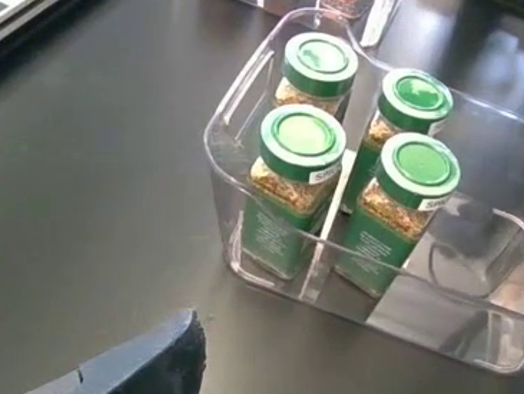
Let me know the length of the green-lidded jar at pixel (x=294, y=171). Give it in centimeters.
Answer:
10.1
Give your best guess for how wide the green-lidded jar at pixel (x=294, y=171) is. Give it in centimeters.
Answer:
4.5
Tell me how far into the scene the green-lidded jar at pixel (x=294, y=171) sits, measured from the camera. Give it in centimeters.
Answer:
23.1
